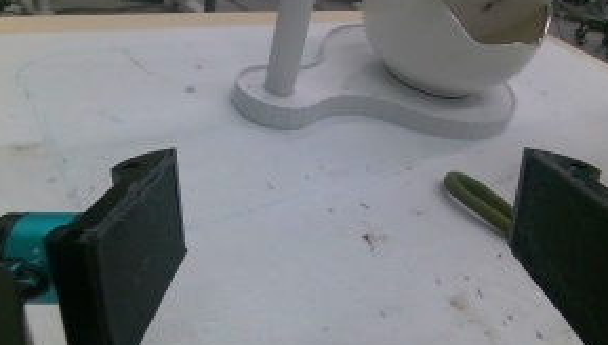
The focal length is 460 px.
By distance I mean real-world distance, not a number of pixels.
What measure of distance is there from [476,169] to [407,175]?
0.058 metres

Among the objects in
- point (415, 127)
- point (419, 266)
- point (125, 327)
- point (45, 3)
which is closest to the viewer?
point (125, 327)

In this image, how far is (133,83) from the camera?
0.292 meters

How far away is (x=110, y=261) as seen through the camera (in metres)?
0.071

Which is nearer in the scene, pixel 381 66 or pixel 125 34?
pixel 125 34

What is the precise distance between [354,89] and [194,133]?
0.402ft

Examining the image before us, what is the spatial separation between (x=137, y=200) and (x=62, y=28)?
0.997 feet

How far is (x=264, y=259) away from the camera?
0.203 m

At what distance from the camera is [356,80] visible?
338 mm

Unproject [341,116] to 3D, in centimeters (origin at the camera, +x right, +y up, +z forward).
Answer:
(2.6, 3.9, 31.7)

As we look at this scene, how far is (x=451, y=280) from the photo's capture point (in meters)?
0.218

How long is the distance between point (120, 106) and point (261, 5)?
6.873ft

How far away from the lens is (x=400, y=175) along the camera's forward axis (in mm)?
278

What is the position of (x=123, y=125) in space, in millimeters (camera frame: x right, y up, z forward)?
(-101, 26, 255)

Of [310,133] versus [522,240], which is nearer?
[522,240]

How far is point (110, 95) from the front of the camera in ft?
0.903

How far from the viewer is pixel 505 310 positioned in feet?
0.693

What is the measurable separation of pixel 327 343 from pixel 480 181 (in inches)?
6.62

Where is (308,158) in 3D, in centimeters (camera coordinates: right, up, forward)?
(0.2, 0.8, 27.0)

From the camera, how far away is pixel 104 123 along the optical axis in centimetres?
25.3

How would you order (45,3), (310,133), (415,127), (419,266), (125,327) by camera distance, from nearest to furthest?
(125,327) < (419,266) < (310,133) < (415,127) < (45,3)

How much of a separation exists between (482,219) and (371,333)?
0.373 ft

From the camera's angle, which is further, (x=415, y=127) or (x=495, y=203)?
(x=415, y=127)
